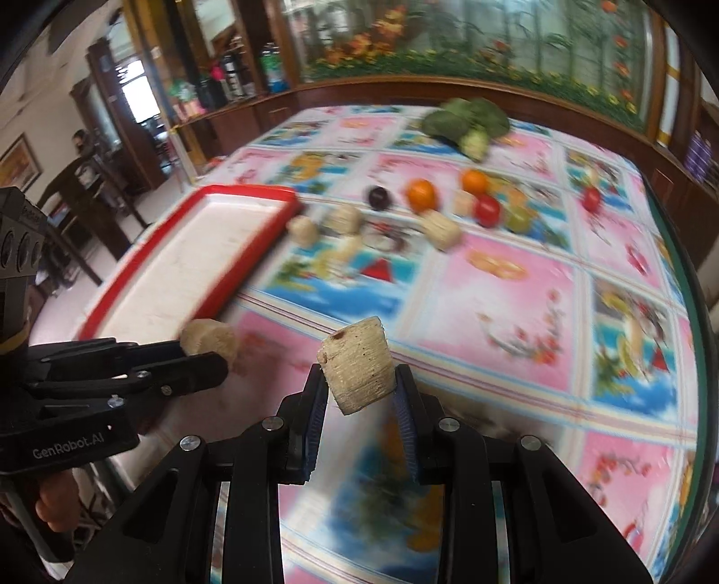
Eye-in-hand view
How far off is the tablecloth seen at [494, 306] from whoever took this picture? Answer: 19.2 cm.
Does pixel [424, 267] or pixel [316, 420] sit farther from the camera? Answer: Pixel [424, 267].
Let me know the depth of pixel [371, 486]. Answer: 13.4 cm.
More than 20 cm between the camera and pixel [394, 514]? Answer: No.
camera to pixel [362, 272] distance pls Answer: 23.1 cm.
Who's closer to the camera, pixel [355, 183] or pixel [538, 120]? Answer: Pixel [355, 183].
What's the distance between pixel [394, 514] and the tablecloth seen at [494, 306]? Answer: 16.0 cm.
